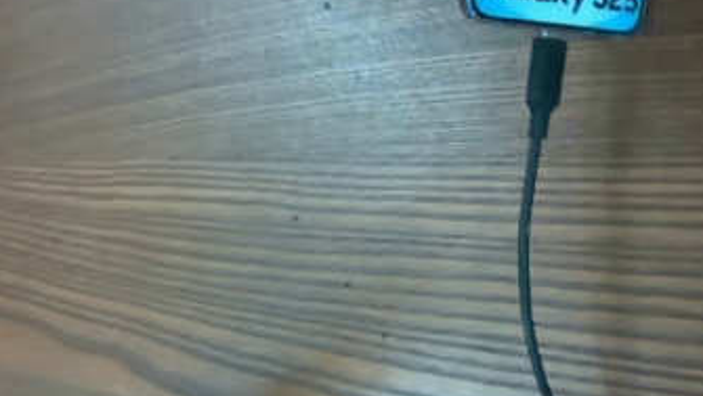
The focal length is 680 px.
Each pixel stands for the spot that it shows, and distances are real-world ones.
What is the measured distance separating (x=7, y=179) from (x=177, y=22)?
19.5 cm

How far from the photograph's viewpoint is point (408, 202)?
306 mm

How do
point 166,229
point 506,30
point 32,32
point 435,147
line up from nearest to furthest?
point 506,30, point 435,147, point 166,229, point 32,32

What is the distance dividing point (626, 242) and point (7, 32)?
0.408m

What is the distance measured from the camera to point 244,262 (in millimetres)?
363

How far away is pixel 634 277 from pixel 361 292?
0.125m

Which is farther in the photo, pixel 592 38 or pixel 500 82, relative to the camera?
pixel 500 82

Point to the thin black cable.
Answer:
(529, 306)

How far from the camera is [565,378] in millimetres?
271

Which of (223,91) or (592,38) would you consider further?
(223,91)

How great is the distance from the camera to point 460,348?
296 millimetres

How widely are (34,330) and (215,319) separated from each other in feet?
0.589

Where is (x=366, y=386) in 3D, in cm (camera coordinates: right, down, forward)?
(0.7, 9.2, 32.6)

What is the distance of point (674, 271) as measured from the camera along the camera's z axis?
0.245 m

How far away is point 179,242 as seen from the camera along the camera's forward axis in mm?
389

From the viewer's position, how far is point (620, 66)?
9.92 inches

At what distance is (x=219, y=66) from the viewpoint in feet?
1.185

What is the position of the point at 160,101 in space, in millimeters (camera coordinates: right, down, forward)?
(-106, -53, 388)
